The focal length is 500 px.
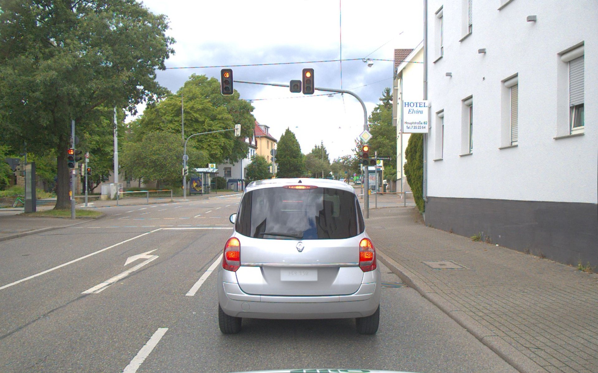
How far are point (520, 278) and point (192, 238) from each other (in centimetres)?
903

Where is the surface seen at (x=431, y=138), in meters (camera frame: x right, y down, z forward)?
(4.13, -1.38, 16.23)

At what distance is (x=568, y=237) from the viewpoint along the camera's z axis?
8.64m

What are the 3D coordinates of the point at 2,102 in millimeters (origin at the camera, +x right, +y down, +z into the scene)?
(-14293, -3663, 23829)

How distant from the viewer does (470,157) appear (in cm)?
1296

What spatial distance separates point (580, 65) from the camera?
869cm

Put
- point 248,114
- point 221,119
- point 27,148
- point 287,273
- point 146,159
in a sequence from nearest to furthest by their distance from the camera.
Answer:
point 287,273
point 27,148
point 146,159
point 221,119
point 248,114

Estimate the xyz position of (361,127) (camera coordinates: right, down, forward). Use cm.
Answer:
(245, -226, 2137)

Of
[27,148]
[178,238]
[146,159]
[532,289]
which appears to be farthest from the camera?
[146,159]

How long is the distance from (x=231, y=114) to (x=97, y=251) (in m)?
56.5

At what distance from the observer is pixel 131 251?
11.8 meters

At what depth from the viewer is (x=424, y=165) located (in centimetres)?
1665

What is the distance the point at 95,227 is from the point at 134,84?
32.9 ft

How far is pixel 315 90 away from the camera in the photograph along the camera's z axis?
21.3 m

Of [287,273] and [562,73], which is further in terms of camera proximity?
[562,73]

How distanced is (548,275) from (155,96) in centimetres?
2640

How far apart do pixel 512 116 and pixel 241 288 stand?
336 inches

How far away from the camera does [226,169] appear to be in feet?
240

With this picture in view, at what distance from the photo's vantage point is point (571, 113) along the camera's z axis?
350 inches

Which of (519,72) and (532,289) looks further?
(519,72)

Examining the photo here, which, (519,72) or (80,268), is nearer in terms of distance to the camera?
(80,268)

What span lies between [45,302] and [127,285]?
51.0 inches

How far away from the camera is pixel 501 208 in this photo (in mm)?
11139
